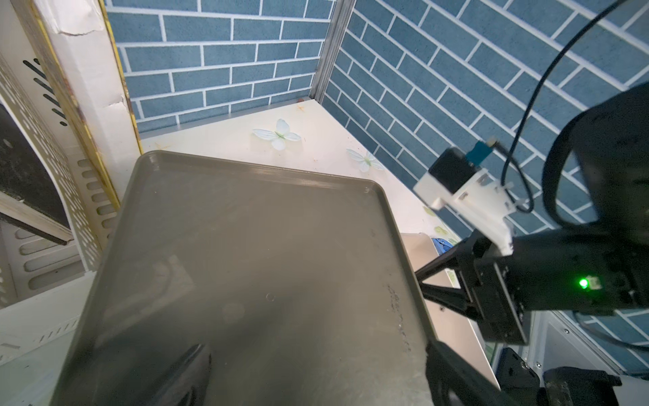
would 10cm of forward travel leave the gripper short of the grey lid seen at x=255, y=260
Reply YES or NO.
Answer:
NO.
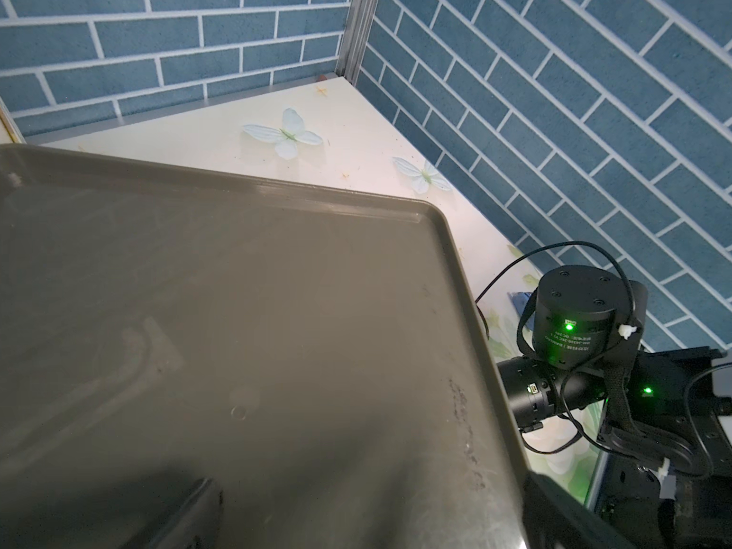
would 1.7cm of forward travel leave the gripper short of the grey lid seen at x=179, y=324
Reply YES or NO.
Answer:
YES.
